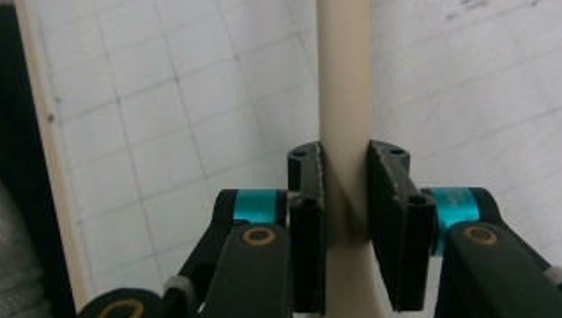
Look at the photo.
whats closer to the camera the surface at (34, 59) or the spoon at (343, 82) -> spoon at (343, 82)
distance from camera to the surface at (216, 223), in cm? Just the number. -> 8.0
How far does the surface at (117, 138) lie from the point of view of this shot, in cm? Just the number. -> 14.0
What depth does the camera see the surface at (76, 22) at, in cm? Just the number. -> 15.4
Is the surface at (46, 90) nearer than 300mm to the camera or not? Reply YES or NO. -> YES
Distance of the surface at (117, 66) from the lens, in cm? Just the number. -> 14.7
